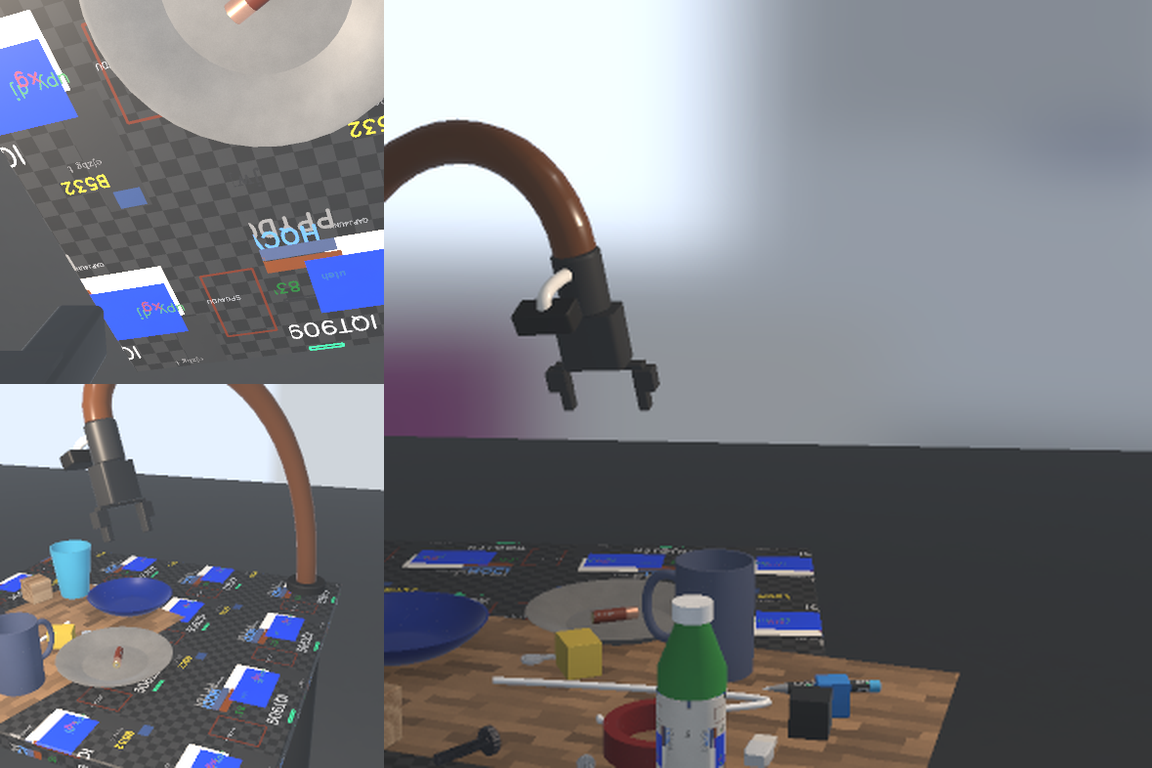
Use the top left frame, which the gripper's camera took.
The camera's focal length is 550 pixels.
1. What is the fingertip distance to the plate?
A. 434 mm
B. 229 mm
B
